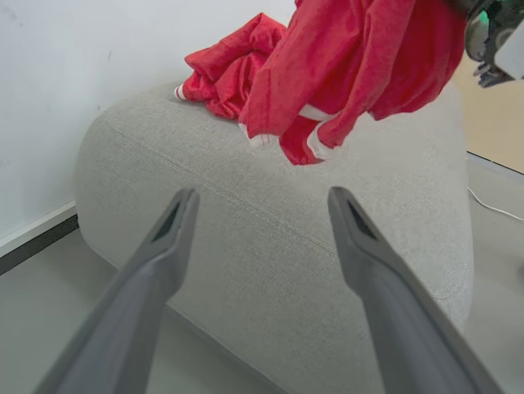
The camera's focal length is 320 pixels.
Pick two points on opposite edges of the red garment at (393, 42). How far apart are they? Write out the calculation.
Physical span ≈ 12.2 cm
Opposite edges: (296, 5), (455, 67)
Apparent span = sqrt((455 - 296)^2 + (67 - 5)^2) = 171 px
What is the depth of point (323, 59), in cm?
22.4
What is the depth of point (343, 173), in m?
0.406
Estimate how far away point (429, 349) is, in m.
0.055
